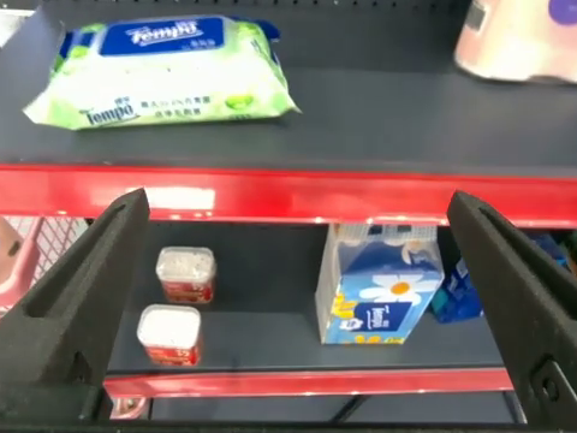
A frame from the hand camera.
**Question:** Would the tissue multipack located at (381,276) be in the half of this photo touching the neighbouring image if the neighbour went on the left?
**Answer:** no

**Question:** Horizontally in the camera view, the space between the small white-lidded jar located at (170,322) and the tissue multipack located at (381,276) lies on which side of the small white-lidded jar located at (170,322), right or left?
**Answer:** right

**Question:** Which would a lidar pulse from the camera bounce back from later: the wipes pack located at (186,67) or the small white-lidded jar located at (170,322)?
**Answer:** the small white-lidded jar

